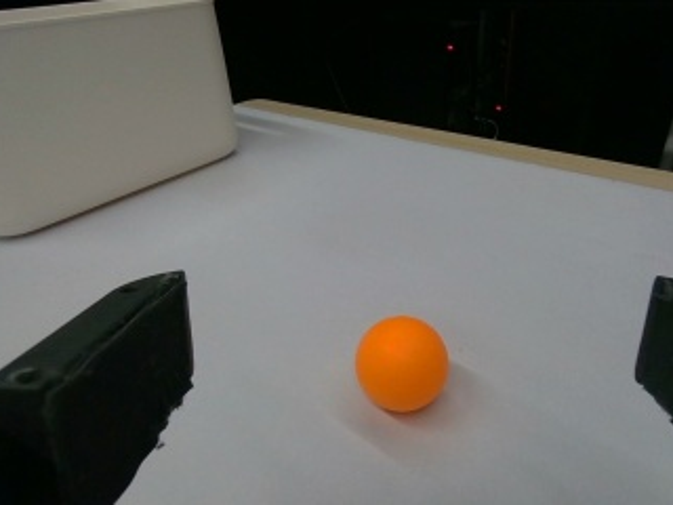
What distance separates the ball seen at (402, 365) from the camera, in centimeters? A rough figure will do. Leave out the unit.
18

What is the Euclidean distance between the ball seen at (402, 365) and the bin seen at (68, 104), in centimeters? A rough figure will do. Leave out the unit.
33

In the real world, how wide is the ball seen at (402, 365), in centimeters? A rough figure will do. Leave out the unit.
4

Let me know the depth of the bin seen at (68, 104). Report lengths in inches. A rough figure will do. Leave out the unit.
14

